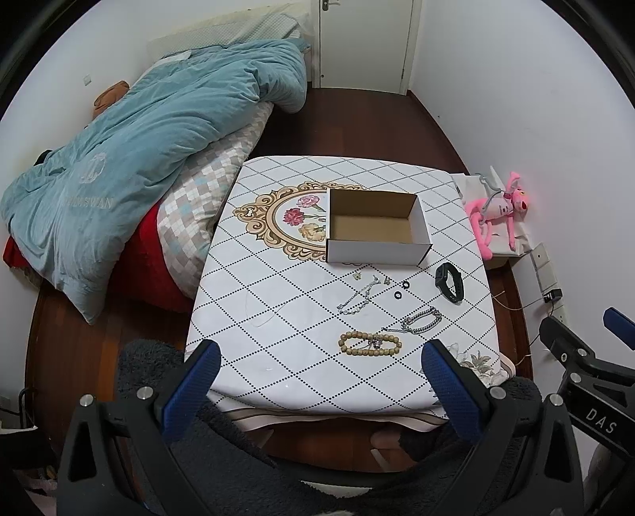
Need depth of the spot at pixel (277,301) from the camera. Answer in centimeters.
40.2 cm
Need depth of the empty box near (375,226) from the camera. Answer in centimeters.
47.5 cm
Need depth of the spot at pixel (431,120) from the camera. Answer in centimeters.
149.6 cm
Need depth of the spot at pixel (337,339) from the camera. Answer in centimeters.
37.2 cm
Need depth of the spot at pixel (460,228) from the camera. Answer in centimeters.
48.2 cm
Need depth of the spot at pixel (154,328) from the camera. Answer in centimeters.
81.0 cm
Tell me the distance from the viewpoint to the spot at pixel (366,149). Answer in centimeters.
133.4 cm
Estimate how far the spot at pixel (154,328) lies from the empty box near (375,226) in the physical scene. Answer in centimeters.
91.2 cm
